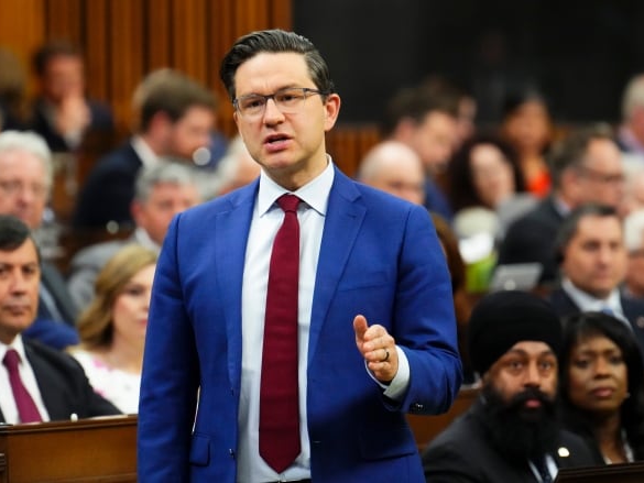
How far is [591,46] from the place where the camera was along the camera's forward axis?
24041 mm

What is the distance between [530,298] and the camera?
9524 mm

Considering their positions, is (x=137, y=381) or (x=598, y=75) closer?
(x=137, y=381)

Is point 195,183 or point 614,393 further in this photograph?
point 195,183

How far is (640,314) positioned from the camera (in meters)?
13.0

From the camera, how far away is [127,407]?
1042 cm

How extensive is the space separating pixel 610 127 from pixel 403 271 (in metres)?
17.1

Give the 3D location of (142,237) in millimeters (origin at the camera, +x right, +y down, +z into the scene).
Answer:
(-761, -19, 13570)

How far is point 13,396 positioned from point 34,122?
8.71m

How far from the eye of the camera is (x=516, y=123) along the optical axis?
20766 millimetres

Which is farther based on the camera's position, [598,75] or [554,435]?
[598,75]

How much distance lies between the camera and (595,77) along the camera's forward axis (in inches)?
946

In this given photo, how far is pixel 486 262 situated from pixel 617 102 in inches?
362

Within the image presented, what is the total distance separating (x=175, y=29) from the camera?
20568mm

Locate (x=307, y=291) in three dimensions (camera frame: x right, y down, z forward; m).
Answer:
(-0.03, 0.10, 6.48)

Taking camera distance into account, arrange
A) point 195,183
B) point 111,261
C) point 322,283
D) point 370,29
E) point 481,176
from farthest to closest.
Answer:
point 370,29 → point 481,176 → point 195,183 → point 111,261 → point 322,283

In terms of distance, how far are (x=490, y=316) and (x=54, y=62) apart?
8959 millimetres

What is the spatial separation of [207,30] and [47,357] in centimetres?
1115

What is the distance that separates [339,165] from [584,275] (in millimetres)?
8962

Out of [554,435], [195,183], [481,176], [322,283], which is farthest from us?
[481,176]

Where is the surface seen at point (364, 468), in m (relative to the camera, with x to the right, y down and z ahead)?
(0.09, 0.45, 6.39)

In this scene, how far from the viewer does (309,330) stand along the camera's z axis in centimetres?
639

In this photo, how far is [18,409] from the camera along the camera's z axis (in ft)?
30.9
